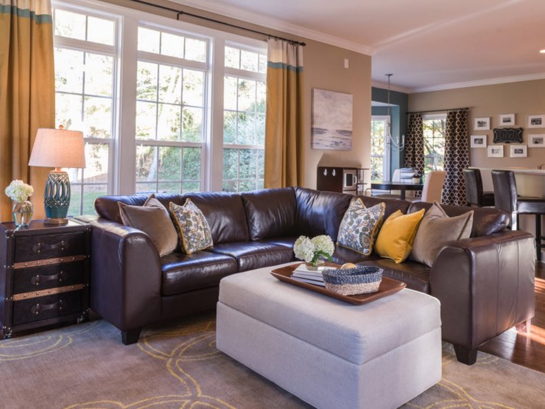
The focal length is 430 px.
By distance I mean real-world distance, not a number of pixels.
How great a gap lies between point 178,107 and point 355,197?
200 cm

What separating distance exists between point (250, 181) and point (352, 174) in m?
1.56

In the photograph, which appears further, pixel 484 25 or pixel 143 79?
pixel 484 25

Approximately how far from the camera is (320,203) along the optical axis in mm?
4000

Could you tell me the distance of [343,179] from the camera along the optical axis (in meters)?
5.72

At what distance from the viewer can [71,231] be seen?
2.87 metres

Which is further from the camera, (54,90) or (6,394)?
(54,90)

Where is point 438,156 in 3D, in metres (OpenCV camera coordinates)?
(3.30, -0.95, 8.61)

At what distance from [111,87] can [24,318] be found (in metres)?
2.16

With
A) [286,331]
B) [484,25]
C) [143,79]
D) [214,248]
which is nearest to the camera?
[286,331]

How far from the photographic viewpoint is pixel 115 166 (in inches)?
158

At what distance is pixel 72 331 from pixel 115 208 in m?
0.88

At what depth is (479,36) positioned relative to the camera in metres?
5.38

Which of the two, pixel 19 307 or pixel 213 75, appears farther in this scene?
pixel 213 75

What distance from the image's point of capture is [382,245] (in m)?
3.10

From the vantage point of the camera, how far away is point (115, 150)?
3993 millimetres

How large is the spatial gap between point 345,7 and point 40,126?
313 cm

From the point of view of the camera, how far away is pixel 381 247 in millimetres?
3107

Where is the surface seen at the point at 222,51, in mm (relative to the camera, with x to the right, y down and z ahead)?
(-521, -1598, 4564)

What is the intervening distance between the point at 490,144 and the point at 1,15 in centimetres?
764

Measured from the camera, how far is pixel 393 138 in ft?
28.8

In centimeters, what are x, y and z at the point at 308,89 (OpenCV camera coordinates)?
(45, -141, 534)

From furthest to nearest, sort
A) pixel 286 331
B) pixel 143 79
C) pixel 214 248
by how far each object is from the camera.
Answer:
pixel 143 79, pixel 214 248, pixel 286 331
